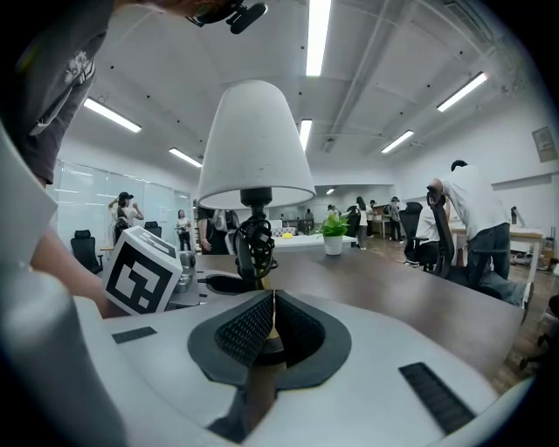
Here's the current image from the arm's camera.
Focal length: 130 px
(1) How much farther from the viewer is point [165, 222] than point [261, 334]?
a. 5.767 metres b. 2.956 metres
Solution: b
(2) Assess if point [206, 260] is at a larger distance from the camera than point [384, 309].
a. No b. Yes
Solution: b
(3) Tell me the distance between the camera and the potted plant located at [334, 234].
a. 0.640 metres b. 0.321 metres
Solution: a
(4) Is it the case that point [294, 161] lies farther from the camera than point [195, 201]?
a. No b. Yes
Solution: a
(5) 0.4 metres — is point [257, 203] closer than that to the camera?
a. No b. Yes
Solution: b
